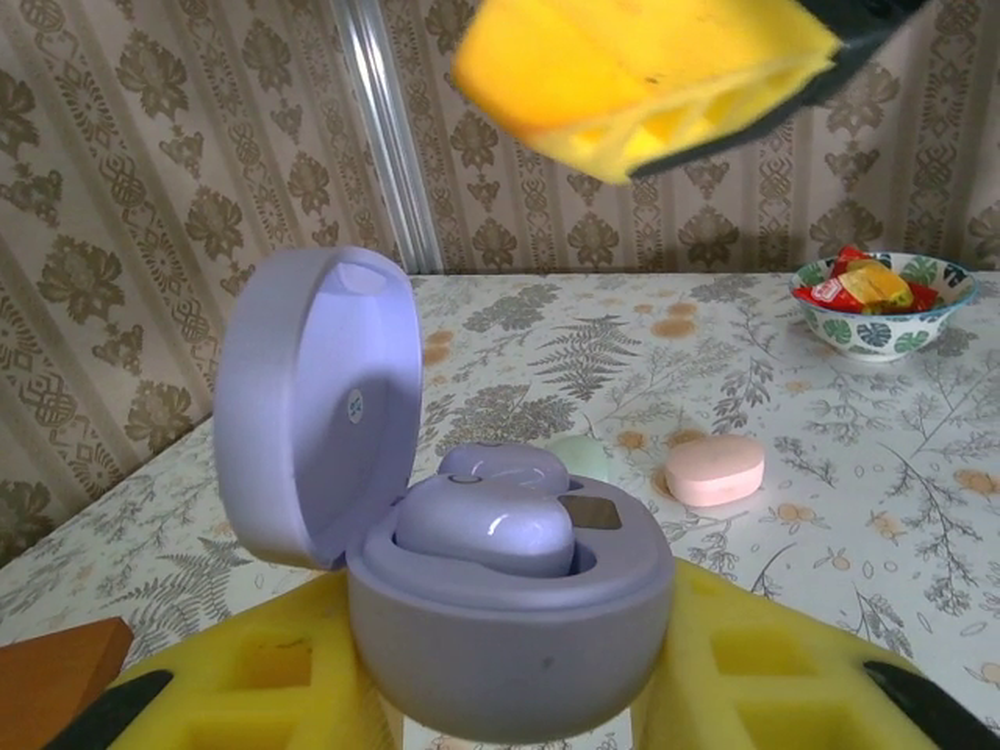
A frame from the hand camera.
Operator: left or right: which way should the pink pebble-shaped case seen at (716, 469) move to be centred horizontally in the shot?
A) left
B) right
Robot: A
Operator: Going by the photo, to move the matching lilac charging case seen at (488, 655) to where the pink pebble-shaped case seen at (716, 469) is, would you go right or left?
A) right
B) left
Robot: A
Operator: Would a robot that picked up the pink pebble-shaped case seen at (716, 469) and carried it to the round lid need to move it farther from the camera or closer to the camera?
A) closer
B) farther
Robot: A
Operator: In the picture, would the patterned bowl seen at (863, 336) be moved right or left to get to the round lid?
A) right
B) left
Robot: B
Operator: Determine whether the matching lilac charging case seen at (488, 655) is down or up from the patterned bowl seen at (863, 336) in the image.
A) up
B) down
Robot: B
